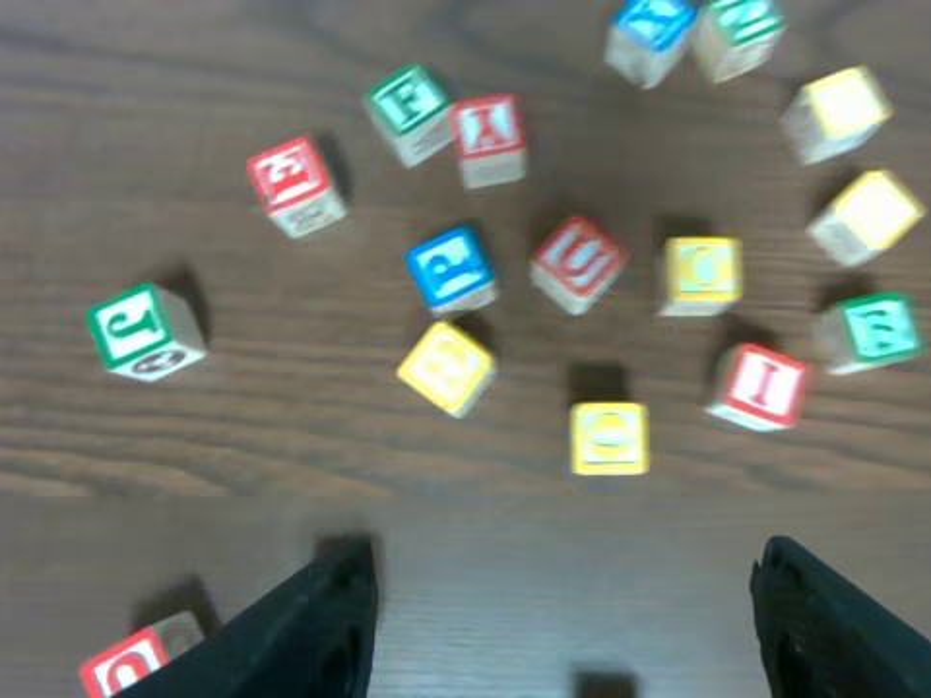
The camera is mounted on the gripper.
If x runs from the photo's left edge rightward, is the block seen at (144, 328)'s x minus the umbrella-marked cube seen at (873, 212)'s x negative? Yes.
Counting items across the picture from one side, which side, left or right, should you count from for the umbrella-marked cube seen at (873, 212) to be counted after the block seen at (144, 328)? Left.
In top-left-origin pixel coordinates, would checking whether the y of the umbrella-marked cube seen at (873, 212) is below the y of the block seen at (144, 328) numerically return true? Yes.
